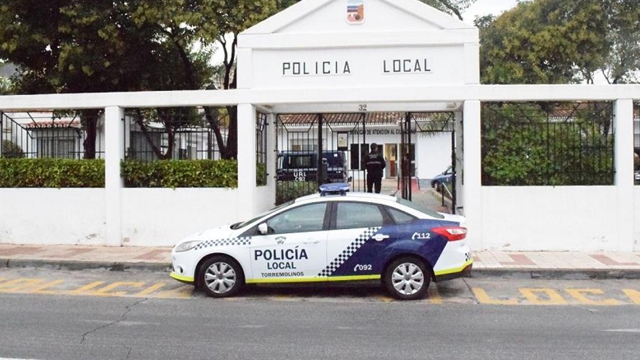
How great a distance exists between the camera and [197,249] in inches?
390

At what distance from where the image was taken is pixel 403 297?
9.66 meters

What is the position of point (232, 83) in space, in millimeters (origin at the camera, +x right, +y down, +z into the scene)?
(-3021, -3344, 24368)

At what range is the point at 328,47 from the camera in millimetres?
13843

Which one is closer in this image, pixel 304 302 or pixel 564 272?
pixel 304 302

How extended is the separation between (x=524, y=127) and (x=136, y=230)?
26.7 feet

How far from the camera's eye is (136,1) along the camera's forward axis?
1896 centimetres

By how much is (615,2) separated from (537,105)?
19.5 meters

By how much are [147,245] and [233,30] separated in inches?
310

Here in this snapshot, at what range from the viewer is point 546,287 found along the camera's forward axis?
1082 centimetres

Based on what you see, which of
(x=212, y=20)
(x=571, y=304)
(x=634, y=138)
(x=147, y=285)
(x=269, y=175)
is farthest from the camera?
(x=212, y=20)

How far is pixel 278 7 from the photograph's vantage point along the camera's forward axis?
68.2 feet

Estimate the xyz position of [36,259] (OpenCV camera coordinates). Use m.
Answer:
(-5.25, 1.47, 13.18)

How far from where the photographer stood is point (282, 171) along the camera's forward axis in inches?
688

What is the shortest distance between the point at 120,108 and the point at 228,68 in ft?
26.7

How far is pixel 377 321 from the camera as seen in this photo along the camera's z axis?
27.7ft

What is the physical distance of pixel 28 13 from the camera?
18546mm

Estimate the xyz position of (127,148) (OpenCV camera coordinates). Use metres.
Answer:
(-4.08, -0.66, 15.02)

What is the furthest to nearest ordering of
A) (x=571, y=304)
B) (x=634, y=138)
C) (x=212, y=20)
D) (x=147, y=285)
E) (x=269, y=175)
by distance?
(x=212, y=20)
(x=269, y=175)
(x=634, y=138)
(x=147, y=285)
(x=571, y=304)

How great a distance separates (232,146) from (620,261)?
387 inches

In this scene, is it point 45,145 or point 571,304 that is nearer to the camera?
point 571,304

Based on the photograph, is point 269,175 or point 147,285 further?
point 269,175

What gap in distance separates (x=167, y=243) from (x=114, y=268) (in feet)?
6.30
